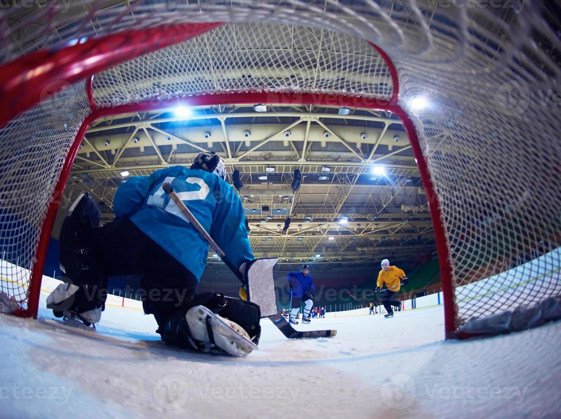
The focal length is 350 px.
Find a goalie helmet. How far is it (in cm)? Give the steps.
Location: (210, 164)
Endpoints: (195, 157), (225, 171)
Span in pixels = √((225 - 195)² + (171 - 157)²) = 33 px
Real span ≈ 19.9 cm
Distance from the camera = focal length × real span / span in pixels = 350 × 19.9 / 33 = 211.1 cm
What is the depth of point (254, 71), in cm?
217.3
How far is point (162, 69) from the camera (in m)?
2.181
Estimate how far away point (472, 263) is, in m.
1.595
